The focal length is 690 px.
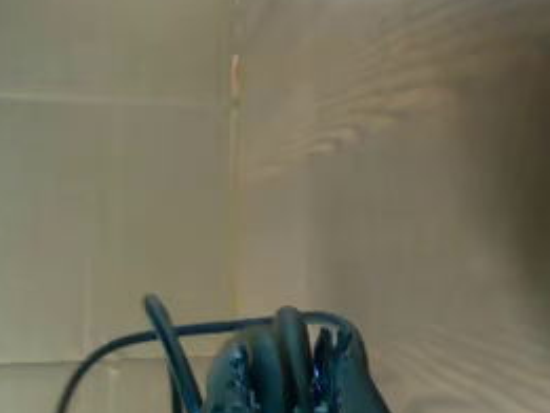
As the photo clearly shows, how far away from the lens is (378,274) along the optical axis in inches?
20.95

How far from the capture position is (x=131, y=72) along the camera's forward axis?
1037 mm

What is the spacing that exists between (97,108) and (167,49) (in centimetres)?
14.2

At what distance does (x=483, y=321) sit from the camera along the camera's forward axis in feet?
1.28

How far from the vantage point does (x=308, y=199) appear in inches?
27.68

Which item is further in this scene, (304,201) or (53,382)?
(53,382)

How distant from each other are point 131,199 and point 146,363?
9.60 inches

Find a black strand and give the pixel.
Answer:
[123,344]

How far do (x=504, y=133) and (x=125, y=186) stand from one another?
2.447 feet

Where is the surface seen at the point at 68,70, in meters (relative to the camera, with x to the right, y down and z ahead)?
(-0.310, -0.204, 1.014)

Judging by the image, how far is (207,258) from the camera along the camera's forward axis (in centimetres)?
105.4

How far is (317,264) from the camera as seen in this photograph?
0.68 meters

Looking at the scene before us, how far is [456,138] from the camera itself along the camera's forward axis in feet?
1.37

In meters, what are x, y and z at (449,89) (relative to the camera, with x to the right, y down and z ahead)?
(0.110, -0.074, 0.427)

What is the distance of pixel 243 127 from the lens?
1024 mm

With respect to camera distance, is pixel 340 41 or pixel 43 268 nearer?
pixel 340 41

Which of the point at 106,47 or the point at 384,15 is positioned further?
the point at 106,47

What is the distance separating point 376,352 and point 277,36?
0.45m
